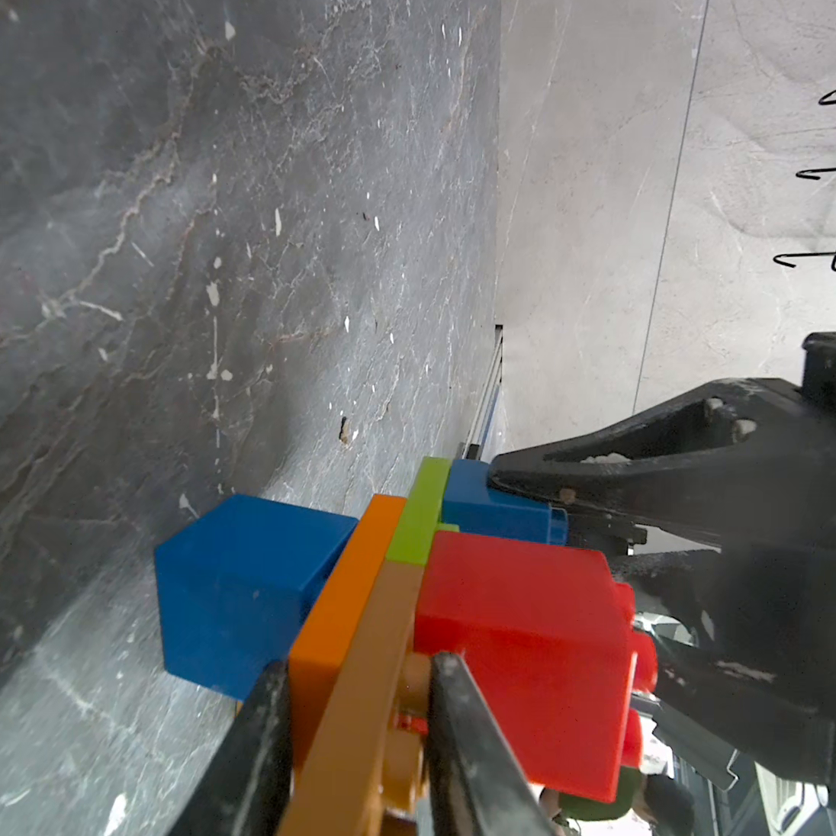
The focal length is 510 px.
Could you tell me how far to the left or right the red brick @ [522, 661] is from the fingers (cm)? right 2.9 centimeters
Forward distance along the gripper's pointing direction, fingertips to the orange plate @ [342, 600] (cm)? 0.6 centimeters
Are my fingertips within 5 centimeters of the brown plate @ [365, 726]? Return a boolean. true
